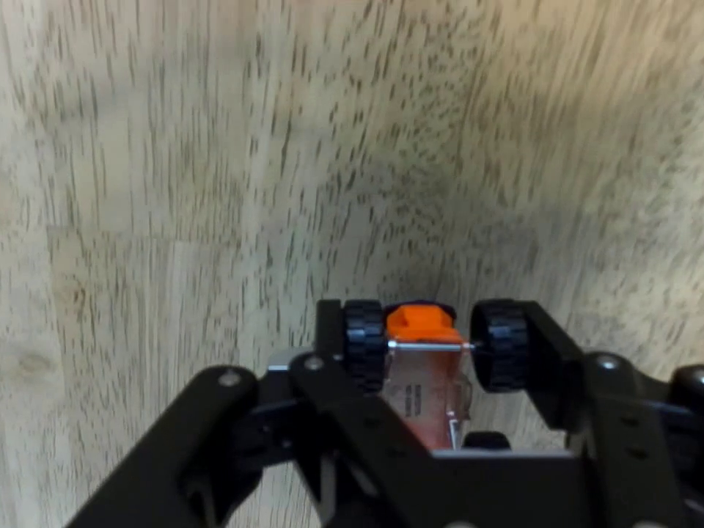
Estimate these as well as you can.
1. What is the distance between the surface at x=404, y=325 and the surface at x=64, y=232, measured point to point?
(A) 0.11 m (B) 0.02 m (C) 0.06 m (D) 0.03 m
A
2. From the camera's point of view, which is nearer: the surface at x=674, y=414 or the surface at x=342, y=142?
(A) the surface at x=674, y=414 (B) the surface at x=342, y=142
A
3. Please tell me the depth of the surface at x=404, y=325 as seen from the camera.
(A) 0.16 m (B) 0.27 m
A
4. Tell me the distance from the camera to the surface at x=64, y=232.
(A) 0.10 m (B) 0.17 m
B
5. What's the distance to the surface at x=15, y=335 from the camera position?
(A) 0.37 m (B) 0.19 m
B
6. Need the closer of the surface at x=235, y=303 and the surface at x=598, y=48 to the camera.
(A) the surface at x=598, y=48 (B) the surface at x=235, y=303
A
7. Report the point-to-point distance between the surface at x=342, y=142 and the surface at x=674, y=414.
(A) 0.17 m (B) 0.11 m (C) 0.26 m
B
